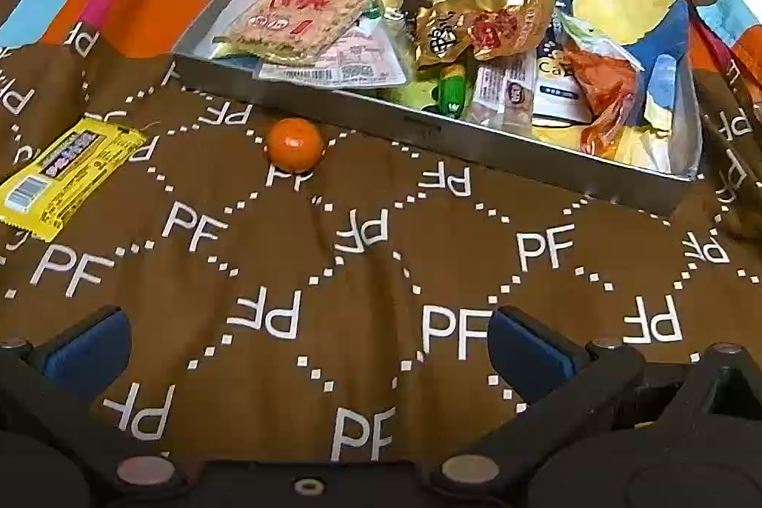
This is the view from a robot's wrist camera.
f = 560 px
(1) Is the yellow snack bar lost if only the right half of the frame is kept?
Solution: yes
(2) The yellow snack bar would end up on which side, right or left, if the picture were turned through 180°?
Solution: right
